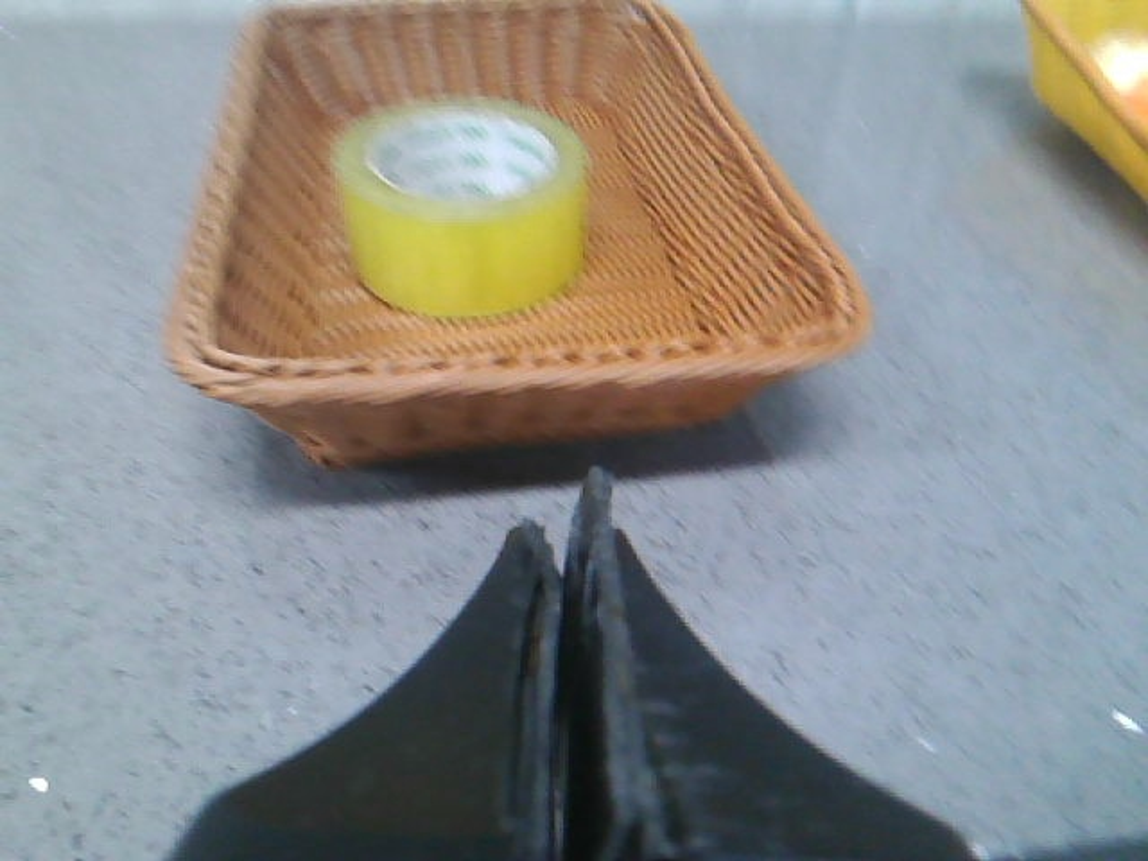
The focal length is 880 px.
> To bring the brown wicker basket at (756, 269) to the tape, should the robot move it toward the left or the right side of the image?
left
> With an aperture of 7 cm, is the gripper too narrow for the tape? Answer yes or no.
yes
